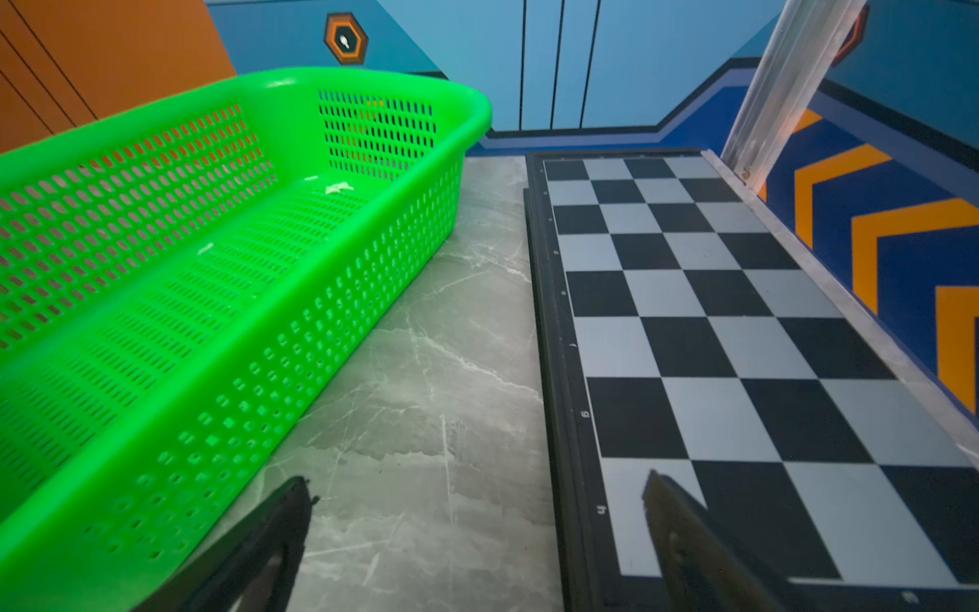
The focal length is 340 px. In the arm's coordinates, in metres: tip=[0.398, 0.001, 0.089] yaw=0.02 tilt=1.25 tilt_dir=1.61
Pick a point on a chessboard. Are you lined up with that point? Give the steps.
Chessboard: at (715, 317)
Spot straight below the gripper: (489, 559)
Gap right in the image ≈ 0.126 m
Gap up in the image ≈ 0.097 m
Image right, in the arm's axes = (cos(yaw), sin(yaw)) = (cos(0.02), sin(0.02)) = (1.000, 0.020)
Image up, in the arm's axes = (-sin(yaw), cos(yaw)) = (-0.020, 1.000)
Move = gap right × image right + gap up × image up = 0.126 × (1.000, 0.020) + 0.097 × (-0.020, 1.000) = (0.124, 0.100) m
Target = tip + move = (0.398, 0.001) + (0.124, 0.100) = (0.522, 0.101) m
Length of the move = √(0.124² + 0.100²) = 0.159 m
Lined up (within 0.02 m)? 0.159 ≥ 0.02, so no
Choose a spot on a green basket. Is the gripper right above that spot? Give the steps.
Green basket: at (159, 159)
Spot straight below the gripper: (489, 559)
Gap right in the image ≈ -0.268 m
Gap up in the image ≈ 0.240 m
Image right, in the arm's axes = (cos(yaw), sin(yaw)) = (cos(0.02), sin(0.02)) = (1.000, 0.020)
Image up, in the arm's axes = (-sin(yaw), cos(yaw)) = (-0.020, 1.000)
Move = gap right × image right + gap up × image up = -0.268 × (1.000, 0.020) + 0.240 × (-0.020, 1.000) = (-0.273, 0.235) m
Target = tip + move = (0.398, 0.001) + (-0.273, 0.235) = (0.125, 0.236) m
Length of the move = √((-0.273)² + 0.235²) = 0.360 m
Lined up (within 0.02 m)? 0.360 ≥ 0.02, so no
